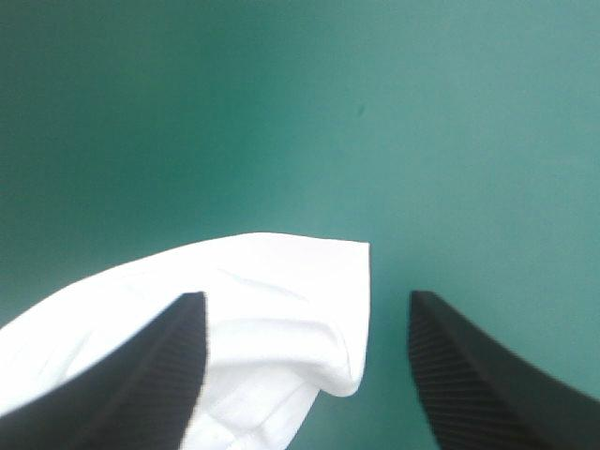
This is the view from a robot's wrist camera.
what's the real distance the surface at (421, 179) to the surface at (128, 384)
Report lengths in inches. Don't use digits.
eight inches
Estimate the distance that separates the surface at (278, 150) and the surface at (67, 260). Report lengths in inches. Don't use digits.
six inches
What's the spatial distance between the surface at (123, 190) and the surface at (496, 220) (inches)? Don't use digits.
eight inches
Quick one: depth of the surface at (278, 150) (inches)? Don't use digits.
ten inches
